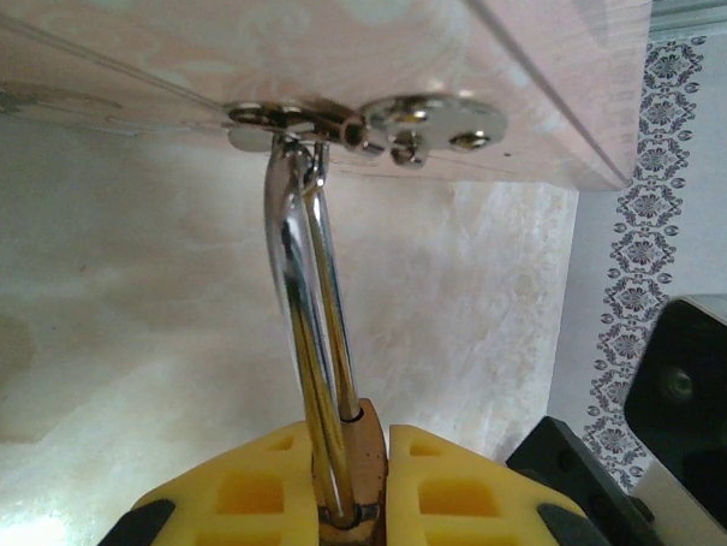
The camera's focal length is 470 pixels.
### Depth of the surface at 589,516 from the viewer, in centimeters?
Maybe 13.3 centimeters.

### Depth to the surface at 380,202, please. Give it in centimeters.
Looks like 19.1 centimeters.

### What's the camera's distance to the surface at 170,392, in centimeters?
Roughly 11.6 centimeters from the viewpoint.

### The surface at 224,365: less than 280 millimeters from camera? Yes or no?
Yes

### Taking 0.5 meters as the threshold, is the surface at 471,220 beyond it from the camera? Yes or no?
No

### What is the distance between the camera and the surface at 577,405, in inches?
Approximately 24.2 inches.

